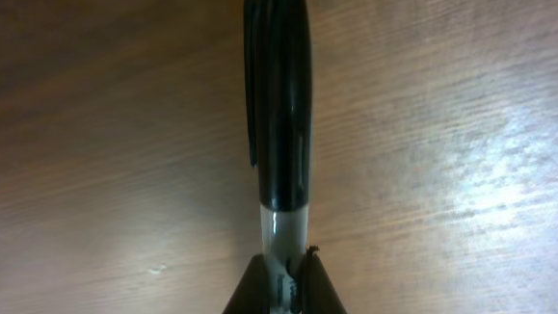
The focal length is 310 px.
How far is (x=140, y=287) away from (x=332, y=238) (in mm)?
87

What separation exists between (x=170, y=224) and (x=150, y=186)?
0.017 m

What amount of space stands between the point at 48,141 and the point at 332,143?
0.095m

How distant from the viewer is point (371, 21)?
0.257ft

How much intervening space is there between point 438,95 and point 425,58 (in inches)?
0.44

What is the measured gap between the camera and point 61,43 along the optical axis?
0.298 feet

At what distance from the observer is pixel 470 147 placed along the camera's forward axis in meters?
0.090

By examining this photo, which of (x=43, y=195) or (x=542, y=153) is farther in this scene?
(x=43, y=195)

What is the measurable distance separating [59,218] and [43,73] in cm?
5.8

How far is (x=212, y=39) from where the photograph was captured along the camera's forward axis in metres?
0.085

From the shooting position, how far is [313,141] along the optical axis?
0.310 ft

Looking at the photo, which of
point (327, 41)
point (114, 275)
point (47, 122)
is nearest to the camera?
point (327, 41)

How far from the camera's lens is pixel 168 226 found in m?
0.118

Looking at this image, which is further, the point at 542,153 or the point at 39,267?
the point at 39,267

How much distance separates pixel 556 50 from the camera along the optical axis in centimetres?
7.6

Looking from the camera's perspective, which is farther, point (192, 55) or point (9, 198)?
point (9, 198)

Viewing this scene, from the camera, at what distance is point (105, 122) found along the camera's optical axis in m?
0.101

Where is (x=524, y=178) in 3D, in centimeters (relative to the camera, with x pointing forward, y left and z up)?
(9.2, -7.4, -0.7)

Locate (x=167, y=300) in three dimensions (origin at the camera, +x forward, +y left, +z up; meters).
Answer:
(0.137, 0.049, -0.062)

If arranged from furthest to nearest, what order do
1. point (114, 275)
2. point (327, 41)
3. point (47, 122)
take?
point (114, 275)
point (47, 122)
point (327, 41)

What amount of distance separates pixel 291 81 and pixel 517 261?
0.104m

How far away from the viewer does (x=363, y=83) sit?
0.085m

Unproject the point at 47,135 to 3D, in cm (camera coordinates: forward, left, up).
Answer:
(10.6, 7.7, 0.7)
